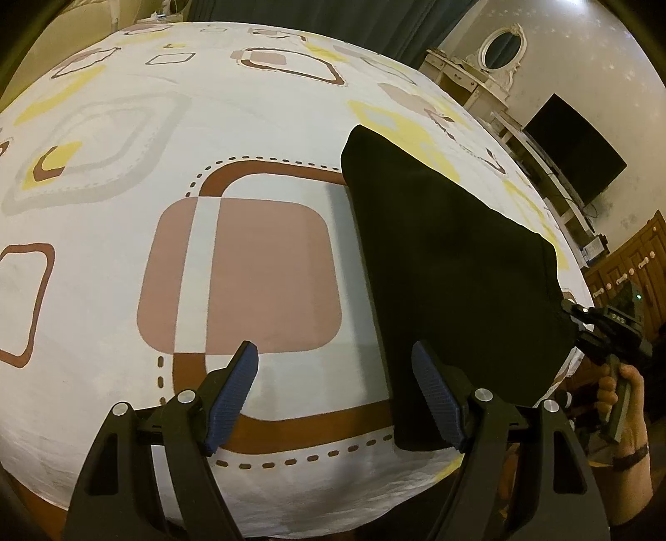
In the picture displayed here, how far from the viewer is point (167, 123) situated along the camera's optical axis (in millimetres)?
199

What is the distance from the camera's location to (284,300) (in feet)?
0.515

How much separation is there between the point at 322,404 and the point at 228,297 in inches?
3.29

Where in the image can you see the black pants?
[450,266]

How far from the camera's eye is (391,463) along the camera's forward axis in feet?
0.412

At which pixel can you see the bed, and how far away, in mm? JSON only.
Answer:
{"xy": [125, 291], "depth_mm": 117}

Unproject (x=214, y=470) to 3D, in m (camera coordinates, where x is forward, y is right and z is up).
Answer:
(0.092, -0.062, -0.099)

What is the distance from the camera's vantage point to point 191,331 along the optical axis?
125 millimetres

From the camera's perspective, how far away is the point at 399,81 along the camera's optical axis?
68.0 centimetres

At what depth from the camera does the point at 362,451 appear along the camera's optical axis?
12.5cm

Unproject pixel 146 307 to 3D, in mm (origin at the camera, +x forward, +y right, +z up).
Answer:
(119, -111, -17)

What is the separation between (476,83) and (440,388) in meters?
2.540

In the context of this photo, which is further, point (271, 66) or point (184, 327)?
point (271, 66)

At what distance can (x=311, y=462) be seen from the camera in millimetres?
112

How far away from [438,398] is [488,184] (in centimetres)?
50.0

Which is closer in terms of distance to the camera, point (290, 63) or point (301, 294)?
point (301, 294)

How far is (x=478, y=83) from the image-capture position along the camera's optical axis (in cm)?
147.0

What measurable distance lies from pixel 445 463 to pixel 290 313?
0.156m

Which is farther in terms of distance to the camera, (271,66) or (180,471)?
(271,66)
